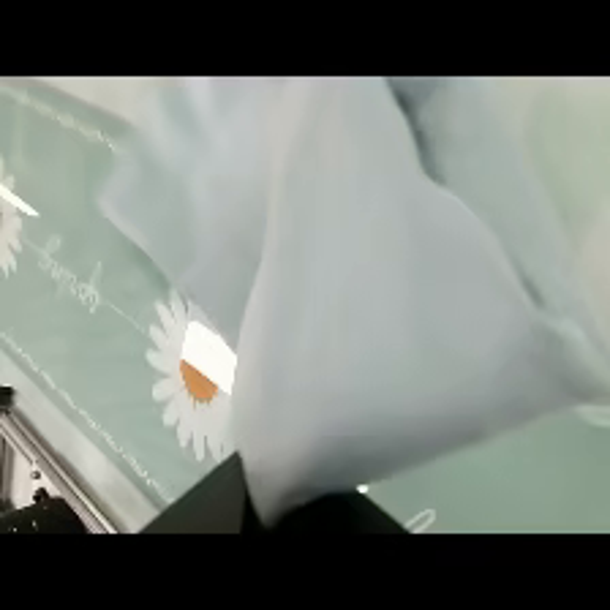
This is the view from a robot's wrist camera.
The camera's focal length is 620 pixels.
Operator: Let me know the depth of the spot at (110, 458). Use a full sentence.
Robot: Relative to the camera, the spot at (110, 458) sits at a depth of 57 cm.
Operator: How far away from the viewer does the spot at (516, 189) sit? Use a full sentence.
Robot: The distance from the camera to the spot at (516, 189) is 27 cm.
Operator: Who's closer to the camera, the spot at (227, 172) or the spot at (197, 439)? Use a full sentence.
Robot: Between the spot at (197, 439) and the spot at (227, 172), the nearer to the camera turns out to be the spot at (227, 172).
